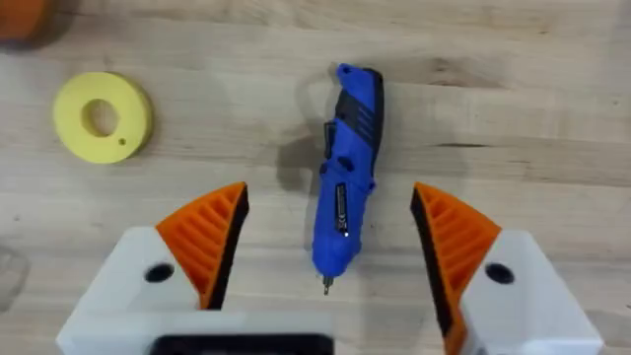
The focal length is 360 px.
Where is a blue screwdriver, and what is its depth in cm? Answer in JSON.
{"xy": [347, 177], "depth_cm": 33.4}
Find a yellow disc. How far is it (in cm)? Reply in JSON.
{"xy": [102, 115], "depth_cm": 36.1}
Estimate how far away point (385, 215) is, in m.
0.384
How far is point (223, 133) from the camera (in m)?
0.367
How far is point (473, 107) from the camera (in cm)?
36.4
